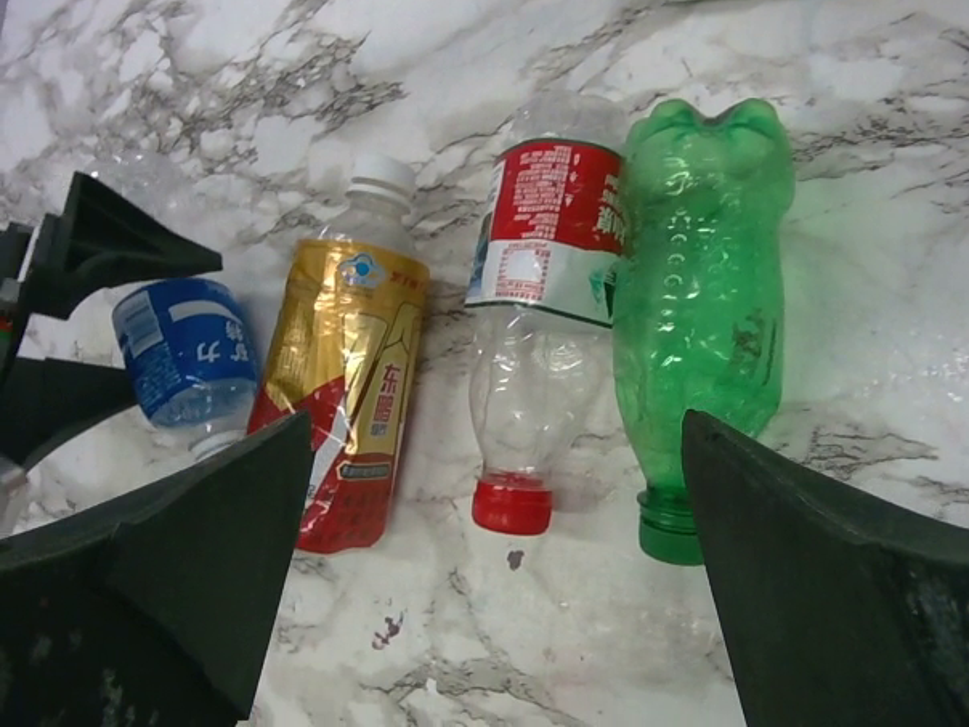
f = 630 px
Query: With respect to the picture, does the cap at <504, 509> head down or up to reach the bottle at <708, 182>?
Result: up
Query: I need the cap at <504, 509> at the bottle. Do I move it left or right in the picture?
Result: right
